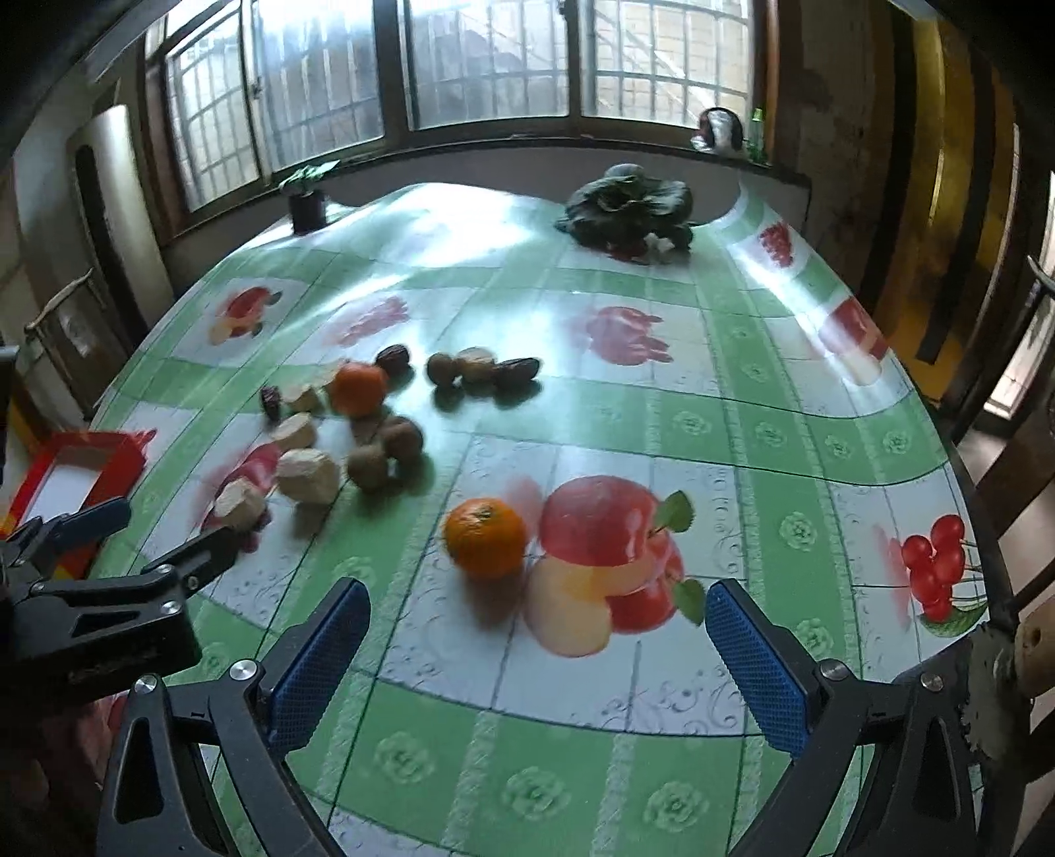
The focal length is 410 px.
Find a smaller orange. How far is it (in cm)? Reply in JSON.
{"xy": [485, 536], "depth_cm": 15.0}
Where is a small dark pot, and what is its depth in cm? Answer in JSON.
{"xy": [309, 206], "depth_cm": 42.7}
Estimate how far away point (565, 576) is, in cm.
16.7
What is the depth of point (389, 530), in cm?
18.4
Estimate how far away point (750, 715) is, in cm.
11.8
